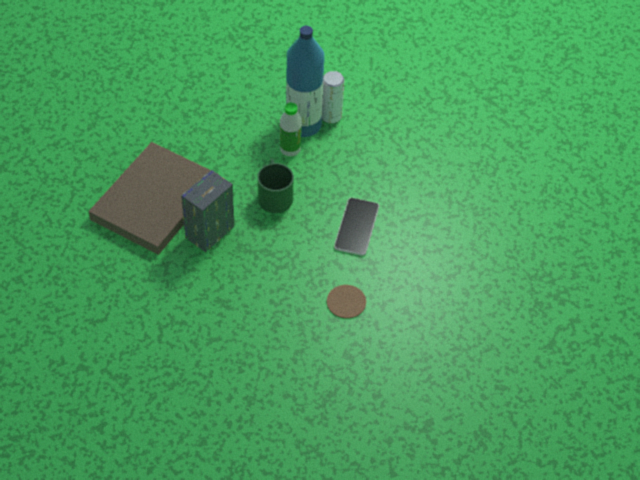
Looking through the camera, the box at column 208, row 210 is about 262 centimeters away.
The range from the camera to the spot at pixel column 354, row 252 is 272 centimeters.
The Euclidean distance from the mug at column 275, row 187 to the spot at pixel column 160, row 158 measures 28 centimeters.
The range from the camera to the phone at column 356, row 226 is 276 centimeters.
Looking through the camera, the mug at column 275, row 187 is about 283 centimeters away.
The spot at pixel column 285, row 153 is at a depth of 289 centimeters.
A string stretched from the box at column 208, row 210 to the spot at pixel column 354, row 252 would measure 35 centimeters.
